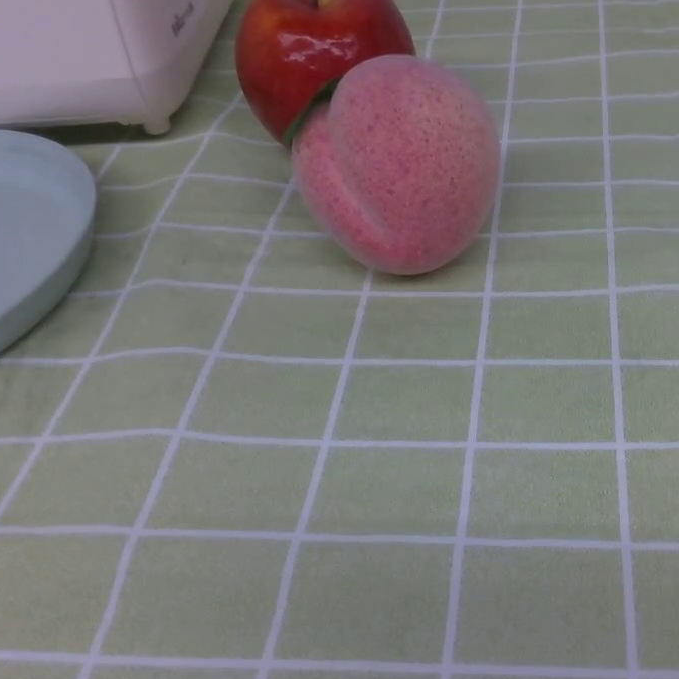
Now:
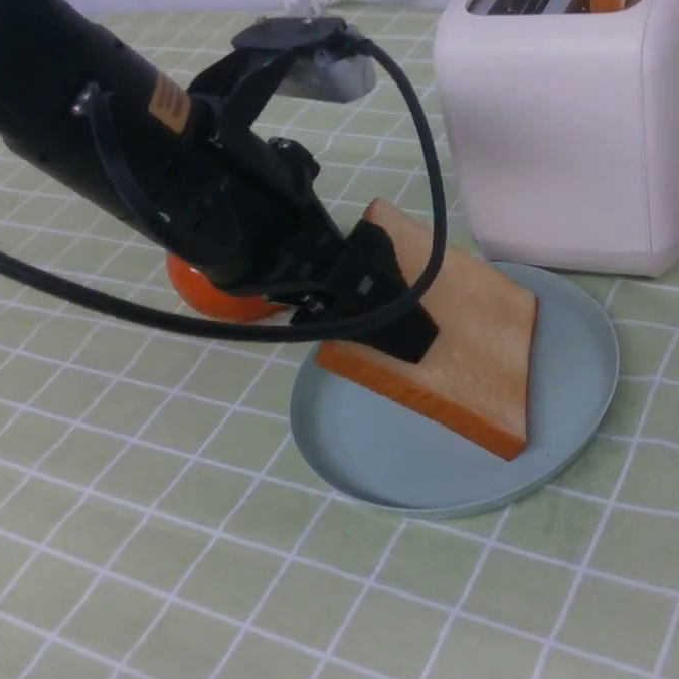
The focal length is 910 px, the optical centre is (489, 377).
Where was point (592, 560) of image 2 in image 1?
[59, 425]
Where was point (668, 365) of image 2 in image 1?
[171, 210]
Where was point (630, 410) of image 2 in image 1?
[120, 260]
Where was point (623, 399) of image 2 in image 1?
[111, 251]
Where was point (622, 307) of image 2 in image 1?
[114, 164]
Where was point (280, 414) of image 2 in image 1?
out of view
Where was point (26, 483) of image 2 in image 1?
out of view
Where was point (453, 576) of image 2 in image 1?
out of view
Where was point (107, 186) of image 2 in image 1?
moved
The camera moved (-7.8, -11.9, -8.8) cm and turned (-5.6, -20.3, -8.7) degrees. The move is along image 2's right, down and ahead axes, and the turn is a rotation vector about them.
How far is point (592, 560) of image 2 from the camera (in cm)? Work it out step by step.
In image 1: (59, 425)
Lens distortion: small
Corrected for the turn = (59, 425) rotated by (5.6, 20.3, 8.7) degrees = (412, 299)
Shift in y = 299 - 560 = -261 px
Pixels from centre = 299 - 377 = -78 px
Depth = (focal length * move down - pixels from centre * move ahead) / shift = (910 * (-11.9) - (-78) * (-8.8)) / (-261) = (-10829 - 686.4) / (-261) = -11515.4 / (-261) = 44.1 cm
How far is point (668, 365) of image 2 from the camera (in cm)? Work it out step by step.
In image 1: (171, 210)
Lens distortion: small
Corrected for the turn = (171, 210) rotated by (5.6, 20.3, 8.7) degrees = (535, 106)
Shift in y = 106 - 365 = -259 px
Pixels from centre = 106 - 377 = -271 px
Depth = (focal length * move down - pixels from centre * move ahead) / shift = (910 * (-11.9) - (-271) * (-8.8)) / (-259) = (-10829 - 2384.8) / (-259) = -13213.8 / (-259) = 51.0 cm
